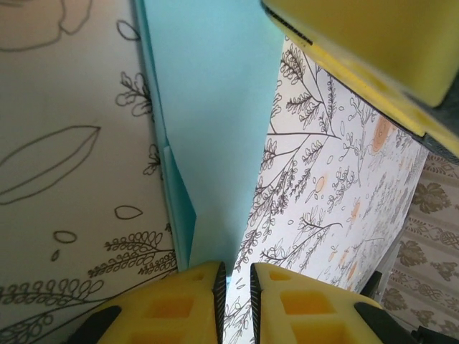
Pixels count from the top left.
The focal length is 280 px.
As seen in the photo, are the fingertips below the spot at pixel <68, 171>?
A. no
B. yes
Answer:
B. yes
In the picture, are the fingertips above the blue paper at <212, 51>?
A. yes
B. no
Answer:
B. no
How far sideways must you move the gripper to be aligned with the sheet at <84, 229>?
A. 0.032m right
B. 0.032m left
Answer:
B. 0.032m left
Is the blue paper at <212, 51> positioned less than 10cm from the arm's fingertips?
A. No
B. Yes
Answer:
B. Yes
